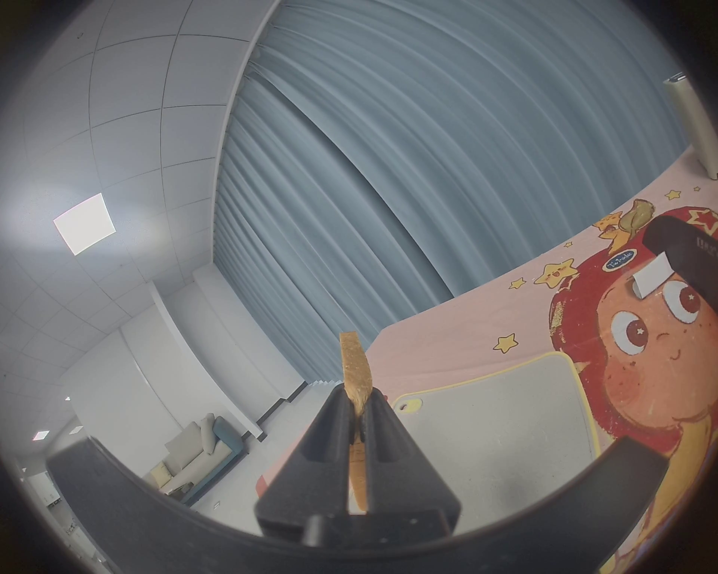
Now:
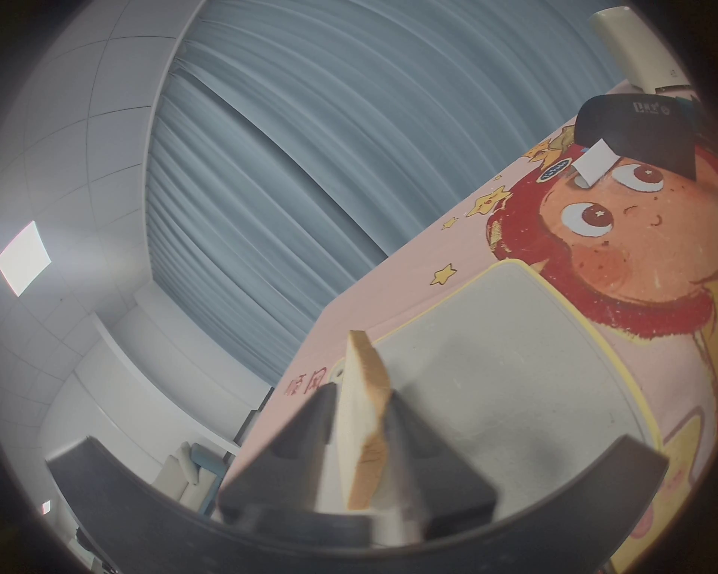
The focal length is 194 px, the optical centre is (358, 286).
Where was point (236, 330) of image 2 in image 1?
[284, 323]
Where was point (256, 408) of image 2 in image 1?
[285, 398]
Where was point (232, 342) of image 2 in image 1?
[278, 333]
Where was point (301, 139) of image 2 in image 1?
[376, 160]
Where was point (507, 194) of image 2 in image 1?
[574, 272]
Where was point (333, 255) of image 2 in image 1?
[392, 274]
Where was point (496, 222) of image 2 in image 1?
[560, 304]
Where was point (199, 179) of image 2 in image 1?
[271, 182]
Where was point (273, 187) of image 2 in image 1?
[344, 201]
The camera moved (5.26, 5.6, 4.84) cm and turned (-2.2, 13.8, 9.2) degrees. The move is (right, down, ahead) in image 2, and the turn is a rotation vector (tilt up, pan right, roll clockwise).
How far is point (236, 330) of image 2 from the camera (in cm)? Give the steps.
In image 1: (284, 323)
Lens distortion: too large to triangulate
Depth by eye ≈ 211.1 cm
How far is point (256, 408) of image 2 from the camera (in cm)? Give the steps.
In image 1: (285, 398)
Lens distortion: too large to triangulate
Depth by eye ≈ 263.7 cm
